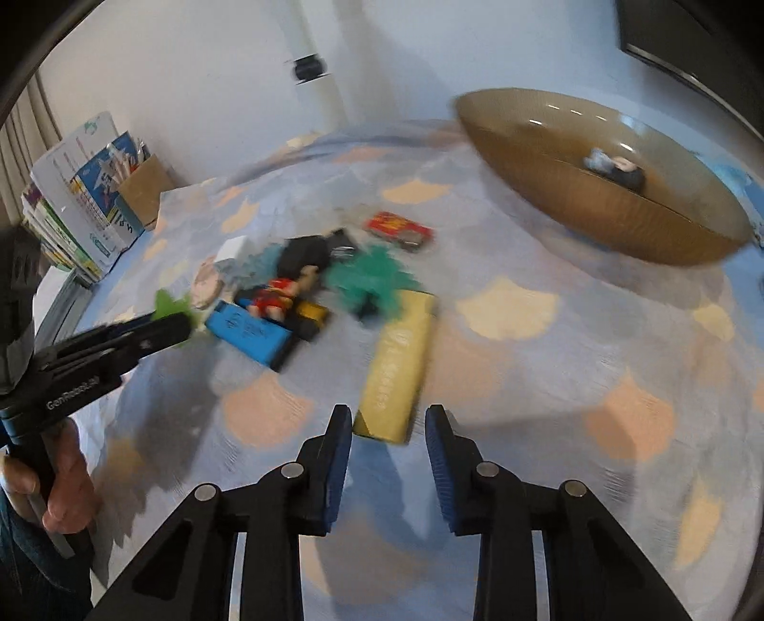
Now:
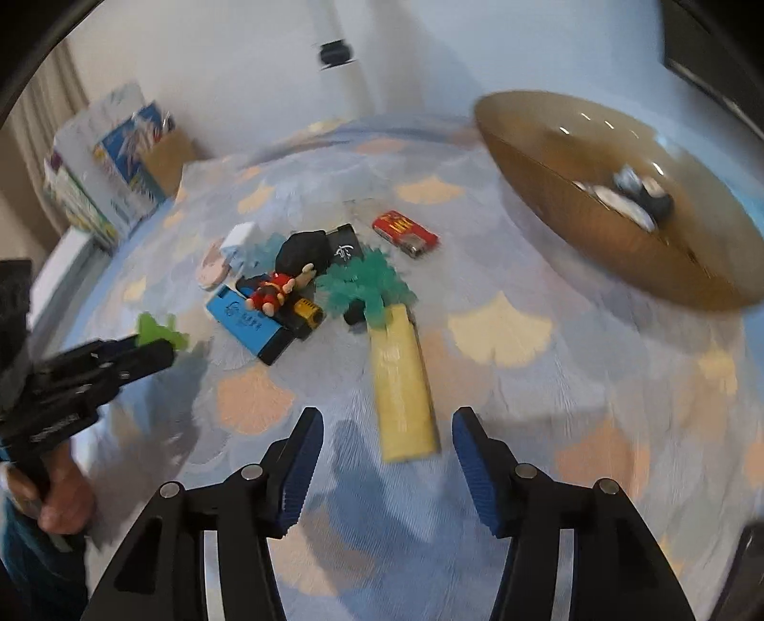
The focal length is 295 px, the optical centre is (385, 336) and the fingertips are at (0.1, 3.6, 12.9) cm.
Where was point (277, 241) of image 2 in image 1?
[273, 250]
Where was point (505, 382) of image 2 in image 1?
[523, 356]
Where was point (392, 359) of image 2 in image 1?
[411, 348]
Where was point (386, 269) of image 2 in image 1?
[391, 261]
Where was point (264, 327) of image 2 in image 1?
[269, 335]
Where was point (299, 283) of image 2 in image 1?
[302, 287]
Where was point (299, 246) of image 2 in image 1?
[298, 250]
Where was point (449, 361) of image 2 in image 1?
[465, 344]
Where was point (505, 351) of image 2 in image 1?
[518, 326]
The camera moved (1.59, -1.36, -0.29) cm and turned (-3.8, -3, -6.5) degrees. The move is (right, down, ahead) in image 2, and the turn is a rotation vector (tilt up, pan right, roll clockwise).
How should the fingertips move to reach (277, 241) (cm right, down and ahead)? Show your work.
Match in image 1: (273, 250)
Lens distortion: small
Corrected for the turn = (273, 250) rotated by (3.8, 3, 6.5) degrees = (299, 219)
Parallax in x = 299 − 277 = 22 px
Pixels from centre = 299 − 385 = -86 px
Depth = (focal length × move right − pixels from centre × move ahead) ÷ parallax = (295 × 1.59 − (-86) × (-0.29)) ÷ 22 = (469.05 − 24.94) ÷ 22 = 444.11 ÷ 22 = 20.2 cm
Right of the camera ≈ -8.1 cm
Down from the camera ≈ -7.1 cm
Offset = (right, down, depth) − fingertips = (-8.1, -7.1, 20.2) − (0.1, 3.6, 12.9) = (-8.2, -10.7, 7.3) cm
Between the fingers? no
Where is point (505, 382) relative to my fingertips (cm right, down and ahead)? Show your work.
Match in image 1: (523, 356)
Lens distortion: too large to triangulate
Depth by eye ≈ 13.2 cm
Right of the camera ≈ 5.8 cm
Down from the camera ≈ 2.2 cm
Offset = (right, down, depth) − fingertips = (5.8, 2.2, 13.2) − (0.1, 3.6, 12.9) = (5.7, -1.4, 0.3) cm
Between the fingers? no
